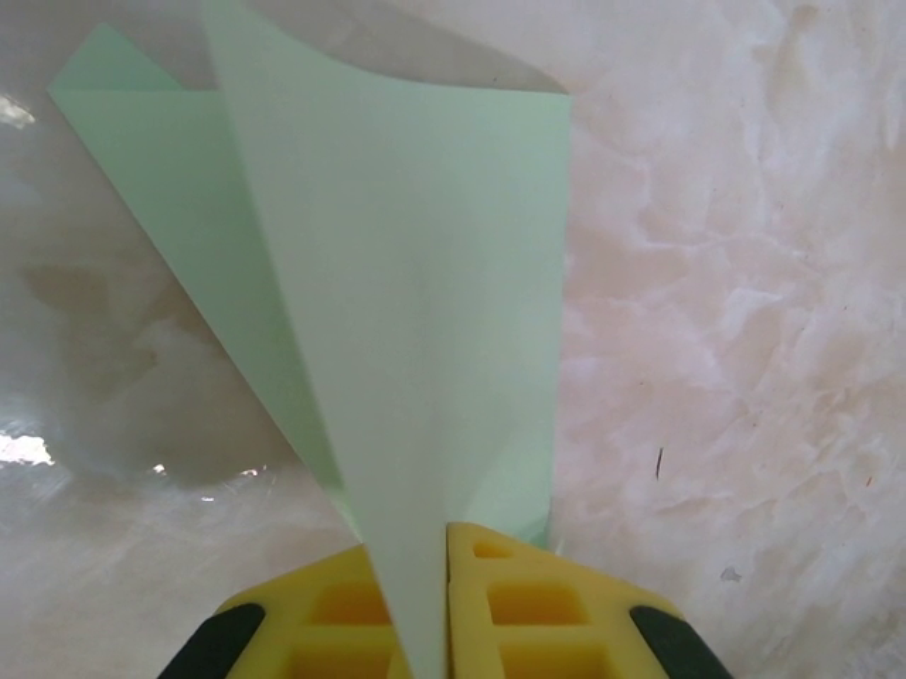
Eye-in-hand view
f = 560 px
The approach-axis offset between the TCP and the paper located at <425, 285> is 27 millimeters.
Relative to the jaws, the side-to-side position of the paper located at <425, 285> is 4 millimeters to the left.
